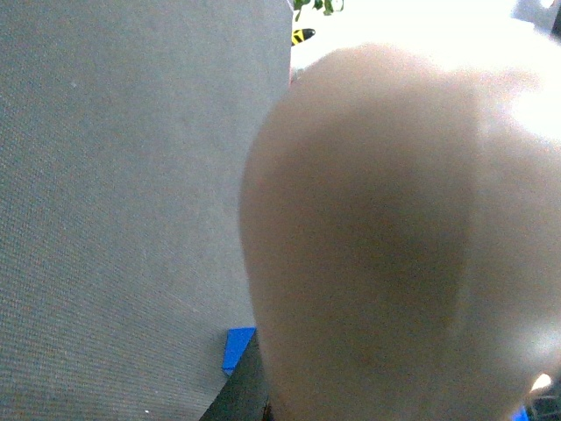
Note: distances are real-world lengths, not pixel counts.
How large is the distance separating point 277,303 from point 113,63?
0.268 metres

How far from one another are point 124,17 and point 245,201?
0.971ft

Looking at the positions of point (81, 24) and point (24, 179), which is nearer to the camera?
point (24, 179)

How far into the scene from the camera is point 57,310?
187mm

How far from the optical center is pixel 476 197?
4.4cm

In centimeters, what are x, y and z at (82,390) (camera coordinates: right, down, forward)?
(-11.5, 9.7, 19.5)

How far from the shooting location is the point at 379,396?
2.15 inches

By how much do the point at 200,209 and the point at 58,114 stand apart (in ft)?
0.521

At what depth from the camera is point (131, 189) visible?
0.256 meters

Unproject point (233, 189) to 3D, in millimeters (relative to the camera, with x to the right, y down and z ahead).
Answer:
(-68, -36, 438)

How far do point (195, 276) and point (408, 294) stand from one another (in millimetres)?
293

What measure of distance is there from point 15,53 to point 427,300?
23.6cm

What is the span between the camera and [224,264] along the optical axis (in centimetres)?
37.9

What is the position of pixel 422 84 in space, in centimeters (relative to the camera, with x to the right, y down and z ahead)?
(1.7, -1.7, 4.5)

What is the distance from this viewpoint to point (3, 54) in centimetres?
18.0

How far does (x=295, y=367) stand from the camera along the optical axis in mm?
61

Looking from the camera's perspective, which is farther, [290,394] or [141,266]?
[141,266]

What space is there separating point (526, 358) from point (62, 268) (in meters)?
0.215

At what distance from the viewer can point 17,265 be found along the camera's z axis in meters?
0.172

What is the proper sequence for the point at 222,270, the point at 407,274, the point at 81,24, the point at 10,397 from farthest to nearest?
the point at 222,270 → the point at 81,24 → the point at 10,397 → the point at 407,274

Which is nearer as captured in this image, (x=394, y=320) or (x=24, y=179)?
(x=394, y=320)

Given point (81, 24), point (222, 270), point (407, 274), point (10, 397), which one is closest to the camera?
point (407, 274)

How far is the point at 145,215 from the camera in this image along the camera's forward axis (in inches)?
10.45
